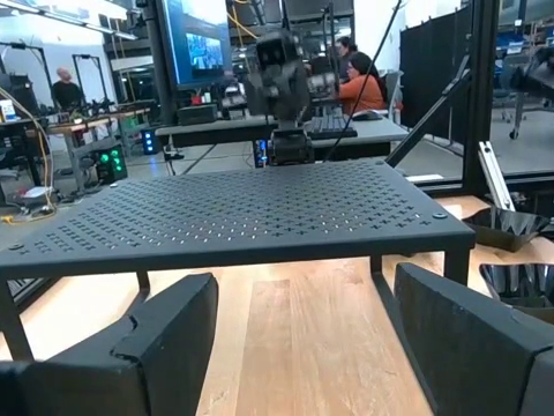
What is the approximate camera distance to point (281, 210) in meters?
0.297

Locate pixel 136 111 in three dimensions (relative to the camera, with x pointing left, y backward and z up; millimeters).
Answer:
(1712, -4504, 1172)

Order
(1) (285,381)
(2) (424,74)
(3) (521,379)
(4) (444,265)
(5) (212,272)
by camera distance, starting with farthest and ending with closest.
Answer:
(2) (424,74) → (5) (212,272) → (1) (285,381) → (4) (444,265) → (3) (521,379)

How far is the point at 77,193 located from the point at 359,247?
4443 millimetres

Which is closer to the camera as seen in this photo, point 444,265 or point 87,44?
point 444,265

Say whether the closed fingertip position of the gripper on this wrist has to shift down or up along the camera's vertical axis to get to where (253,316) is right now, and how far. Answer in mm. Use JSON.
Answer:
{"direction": "down", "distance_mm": 105}

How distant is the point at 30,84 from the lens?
378.1cm

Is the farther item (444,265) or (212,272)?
(212,272)

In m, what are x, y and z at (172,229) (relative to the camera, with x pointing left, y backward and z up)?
(0.080, -0.281, -0.016)

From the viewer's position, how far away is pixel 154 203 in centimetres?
34.8

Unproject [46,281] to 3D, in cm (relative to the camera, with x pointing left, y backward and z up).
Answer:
(34.7, -54.9, -11.0)

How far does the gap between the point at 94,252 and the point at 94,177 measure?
4.508 metres

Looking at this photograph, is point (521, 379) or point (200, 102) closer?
point (521, 379)

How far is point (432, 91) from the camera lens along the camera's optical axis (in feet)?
12.462

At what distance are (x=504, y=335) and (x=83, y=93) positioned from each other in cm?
494.5

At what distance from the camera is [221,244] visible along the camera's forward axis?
24.5cm

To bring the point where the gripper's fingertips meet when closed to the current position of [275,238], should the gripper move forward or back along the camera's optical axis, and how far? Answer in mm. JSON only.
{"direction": "forward", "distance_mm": 138}

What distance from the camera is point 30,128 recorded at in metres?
3.698

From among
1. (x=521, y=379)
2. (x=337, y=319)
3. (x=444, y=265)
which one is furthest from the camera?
(x=337, y=319)

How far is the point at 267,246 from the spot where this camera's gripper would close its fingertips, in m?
0.128

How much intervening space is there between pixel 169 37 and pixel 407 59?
372.9 cm

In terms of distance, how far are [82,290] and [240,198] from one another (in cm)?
33.2

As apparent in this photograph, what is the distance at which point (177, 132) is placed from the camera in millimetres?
1267

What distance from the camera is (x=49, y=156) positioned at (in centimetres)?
394.2

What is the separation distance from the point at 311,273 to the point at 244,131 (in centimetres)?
84.5

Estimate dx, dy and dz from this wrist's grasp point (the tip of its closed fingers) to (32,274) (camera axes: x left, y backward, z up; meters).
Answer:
(0.169, -0.132, -0.024)

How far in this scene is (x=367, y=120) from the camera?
1.655 m
